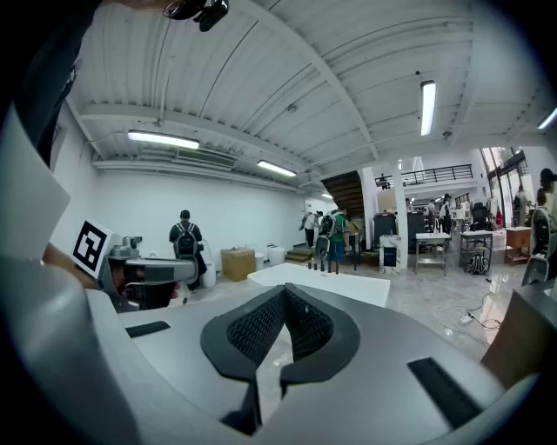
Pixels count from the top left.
What is the distance between the camera and point (177,121)? Answer in feet. Round it. Don't use digits.
four feet
in the picture how much farther away point (312,255) is than point (168,189)
Answer in feet. Round it. Don't use digits.
six feet
How far away does point (327,114) sit from the point where this was shot? Answer in feet. Round it. Don't use digits.
six feet
Estimate the camera's range to point (392,249). Answer in feet. Round it. Don't use digits.
eight feet
Please determine whether point (216,219) is closer to the camera than point (251,213).
yes
